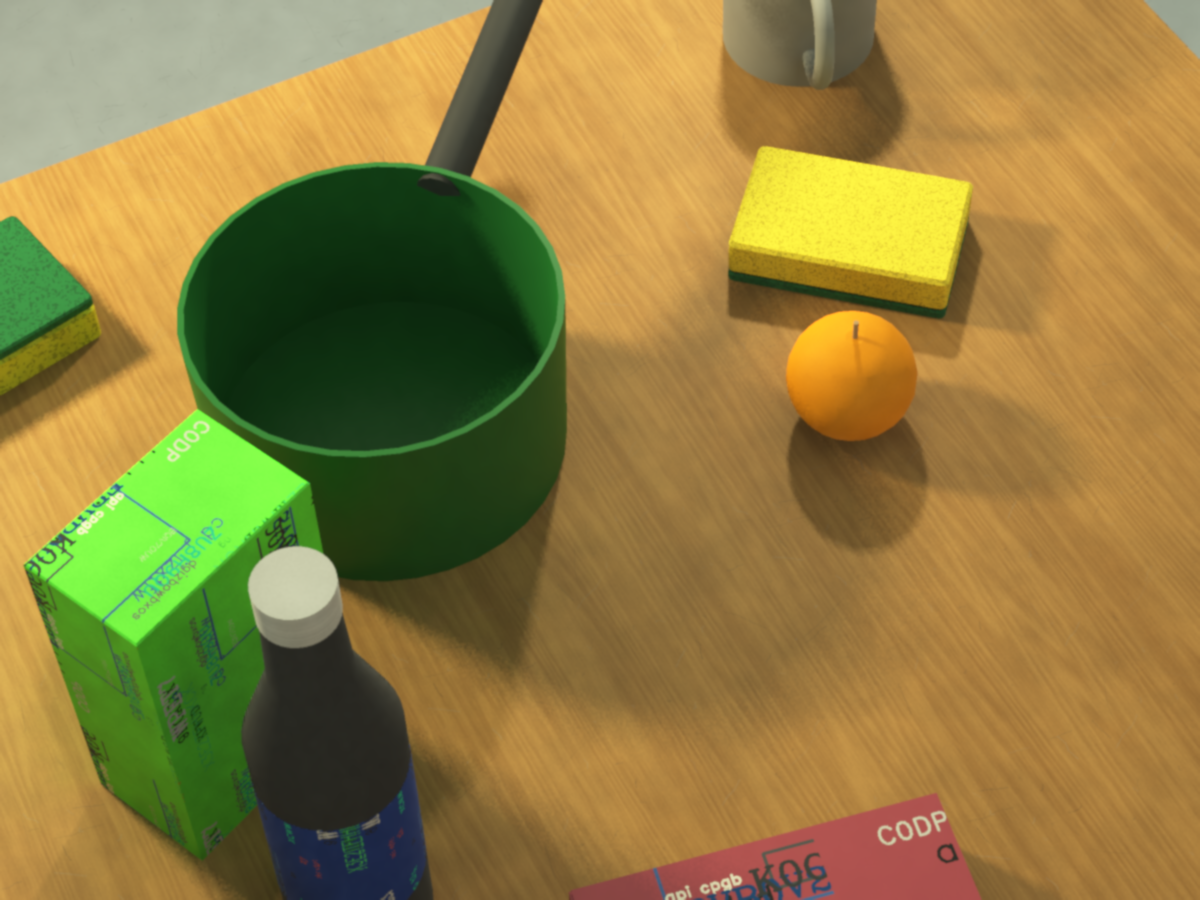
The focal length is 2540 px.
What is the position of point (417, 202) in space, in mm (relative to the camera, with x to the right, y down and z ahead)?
(-84, -115, 1174)

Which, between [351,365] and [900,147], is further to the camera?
[900,147]

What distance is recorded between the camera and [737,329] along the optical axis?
121.8cm

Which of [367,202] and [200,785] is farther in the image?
[367,202]

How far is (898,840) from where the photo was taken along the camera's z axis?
101.5 centimetres

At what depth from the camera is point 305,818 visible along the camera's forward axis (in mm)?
920

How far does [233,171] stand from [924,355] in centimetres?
36.4

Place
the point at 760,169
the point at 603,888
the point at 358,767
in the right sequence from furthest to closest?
1. the point at 760,169
2. the point at 603,888
3. the point at 358,767

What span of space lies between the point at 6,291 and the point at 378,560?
0.782 ft

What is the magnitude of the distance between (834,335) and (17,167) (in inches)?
57.87

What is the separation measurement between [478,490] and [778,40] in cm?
33.1

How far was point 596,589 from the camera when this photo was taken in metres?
1.128

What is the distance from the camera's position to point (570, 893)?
1.005 m

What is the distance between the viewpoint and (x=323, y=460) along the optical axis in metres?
1.061

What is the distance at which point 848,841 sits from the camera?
1.015 meters

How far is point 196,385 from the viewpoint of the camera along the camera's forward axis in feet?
3.553

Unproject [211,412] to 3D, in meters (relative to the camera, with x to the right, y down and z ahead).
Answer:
(-0.166, -0.016, 1.086)
